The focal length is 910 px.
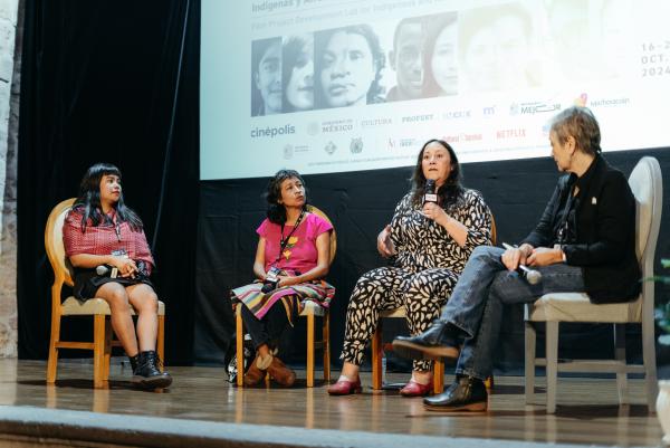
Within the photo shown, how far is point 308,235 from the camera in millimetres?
4266

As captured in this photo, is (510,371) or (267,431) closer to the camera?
(267,431)

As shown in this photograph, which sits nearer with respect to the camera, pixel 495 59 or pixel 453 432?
pixel 453 432

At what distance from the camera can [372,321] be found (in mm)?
3561

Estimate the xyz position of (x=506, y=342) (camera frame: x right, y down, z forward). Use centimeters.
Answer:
(85, 59, 452)

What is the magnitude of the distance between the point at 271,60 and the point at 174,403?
2.57 metres

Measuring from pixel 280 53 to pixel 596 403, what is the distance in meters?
2.78

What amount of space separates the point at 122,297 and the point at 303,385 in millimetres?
866

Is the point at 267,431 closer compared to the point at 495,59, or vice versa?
the point at 267,431

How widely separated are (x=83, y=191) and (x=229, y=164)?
121 cm

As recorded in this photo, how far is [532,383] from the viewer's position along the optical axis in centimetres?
298

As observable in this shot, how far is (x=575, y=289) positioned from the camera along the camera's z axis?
9.54 feet

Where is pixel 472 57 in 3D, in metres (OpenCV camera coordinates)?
(0.68, -0.82, 4.47)

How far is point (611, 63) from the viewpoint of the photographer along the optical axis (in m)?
4.12

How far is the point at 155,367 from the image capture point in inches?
143

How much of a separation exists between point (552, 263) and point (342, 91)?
87.2 inches

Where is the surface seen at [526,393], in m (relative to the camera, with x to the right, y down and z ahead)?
(0.63, 0.56, 2.99)

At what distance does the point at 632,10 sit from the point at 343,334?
7.20 ft

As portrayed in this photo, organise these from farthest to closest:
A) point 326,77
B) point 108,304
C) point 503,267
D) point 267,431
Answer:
point 326,77
point 108,304
point 503,267
point 267,431

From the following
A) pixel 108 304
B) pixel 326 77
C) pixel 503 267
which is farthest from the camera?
pixel 326 77

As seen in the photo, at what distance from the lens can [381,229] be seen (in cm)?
484

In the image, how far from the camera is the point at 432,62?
4578 mm

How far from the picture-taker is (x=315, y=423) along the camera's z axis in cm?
237
